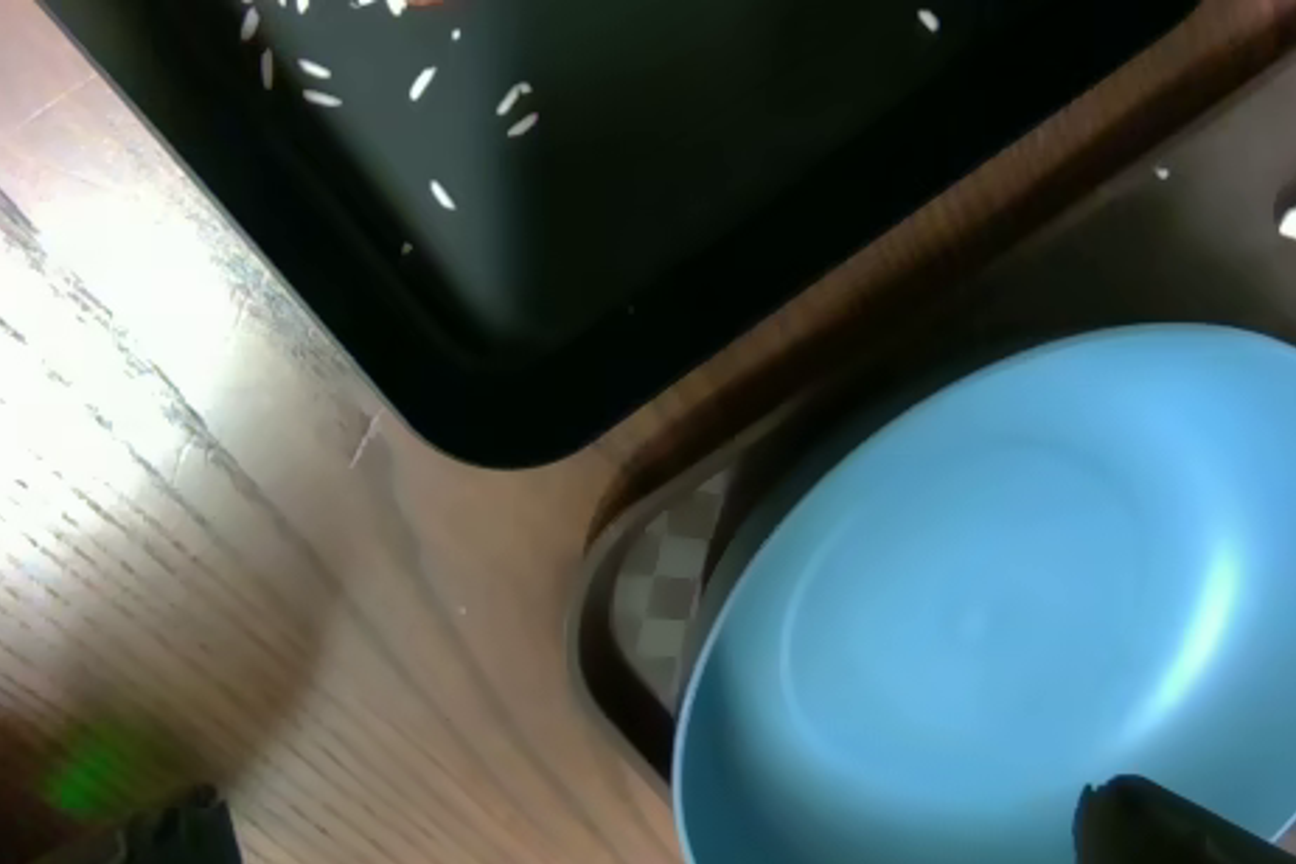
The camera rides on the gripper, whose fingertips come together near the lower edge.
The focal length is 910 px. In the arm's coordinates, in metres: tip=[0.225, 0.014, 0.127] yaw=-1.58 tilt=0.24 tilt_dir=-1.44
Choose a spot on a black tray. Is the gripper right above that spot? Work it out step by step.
Black tray: pixel (753, 127)
Spot straight below the gripper: (534, 478)
Gap right in the image ≈ 0.054 m
Gap up in the image ≈ 0.065 m
Image right, in the arm's axes = (cos(yaw), sin(yaw)) = (cos(-1.58), sin(-1.58)) = (-0.009, -1.000)
Image up, in the arm's axes = (-sin(yaw), cos(yaw)) = (1.000, -0.009)
Move = gap right × image right + gap up × image up = 0.054 × (-0.009, -1.000) + 0.065 × (1.000, -0.009) = (0.065, -0.055) m
Target = tip + move = (0.225, 0.014) + (0.065, -0.055) = (0.290, -0.041) m
Distance to move = √(0.065² + (-0.055)²) = 0.085 m
Lined up (within 0.02 m)? 0.085 ≥ 0.02, so no
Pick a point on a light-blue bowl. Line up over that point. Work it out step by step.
Light-blue bowl: pixel (1072, 593)
Spot straight below the gripper: (534, 478)
Gap right in the image ≈ 0.161 m
Gap up in the image ≈ -0.063 m
Image right, in the arm's axes = (cos(yaw), sin(yaw)) = (cos(-1.58), sin(-1.58)) = (-0.009, -1.000)
Image up, in the arm's axes = (-sin(yaw), cos(yaw)) = (1.000, -0.009)
Move = gap right × image right + gap up × image up = 0.161 × (-0.009, -1.000) + (-0.063) × (1.000, -0.009) = (-0.064, -0.160) m
Target = tip + move = (0.225, 0.014) + (-0.064, -0.160) = (0.161, -0.146) m
Distance to move = √((-0.064)² + (-0.160)²) = 0.172 m
Lined up before the move (within 0.02 m)? 0.172 ≥ 0.02, so no
